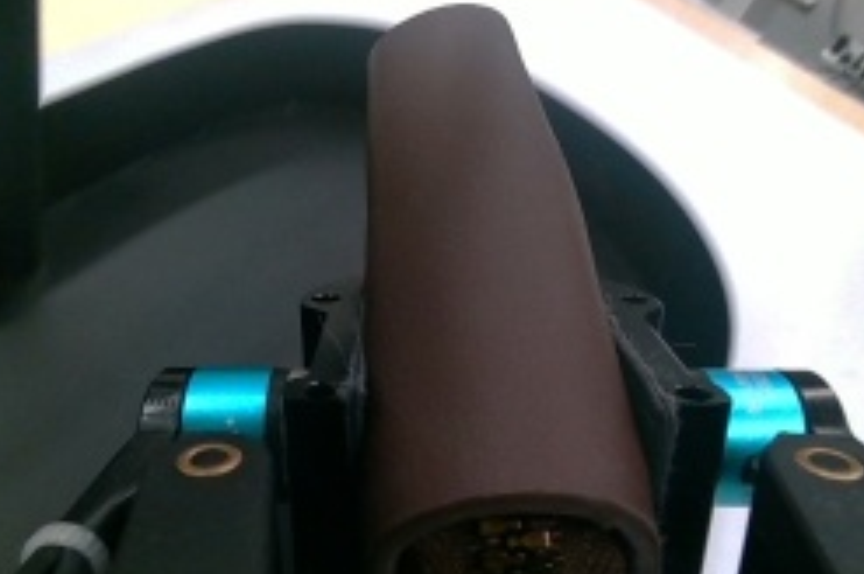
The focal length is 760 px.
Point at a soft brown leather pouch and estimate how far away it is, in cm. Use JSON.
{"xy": [512, 495], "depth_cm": 7.2}
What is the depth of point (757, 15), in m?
2.47
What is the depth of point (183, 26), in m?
0.26
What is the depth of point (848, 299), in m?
0.28
